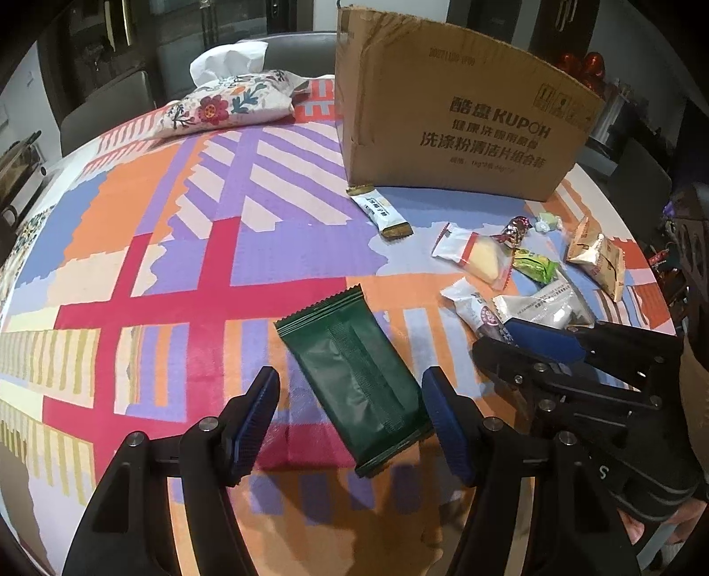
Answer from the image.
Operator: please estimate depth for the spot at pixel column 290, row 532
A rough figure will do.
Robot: ~10cm.
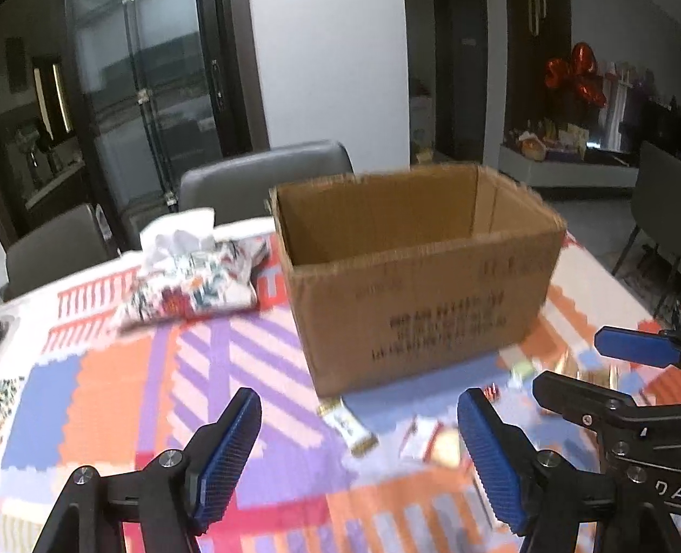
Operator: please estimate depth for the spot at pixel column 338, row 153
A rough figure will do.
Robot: ~66cm.
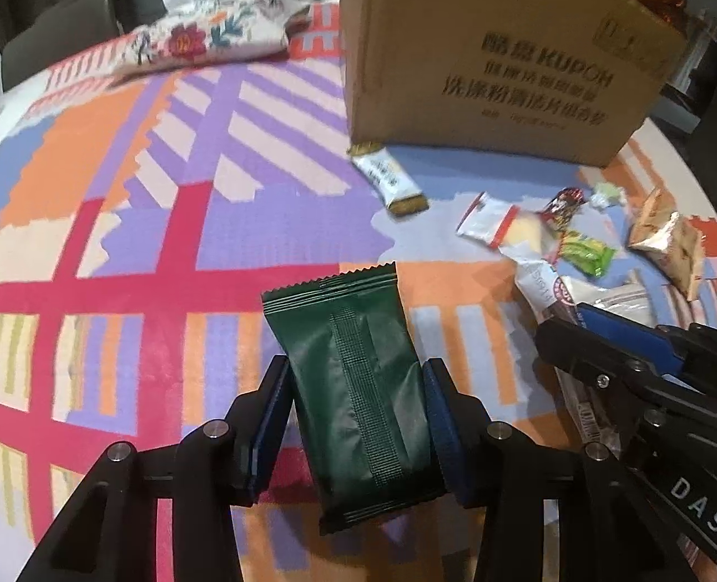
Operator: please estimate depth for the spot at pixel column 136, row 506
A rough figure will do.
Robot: ~5cm.
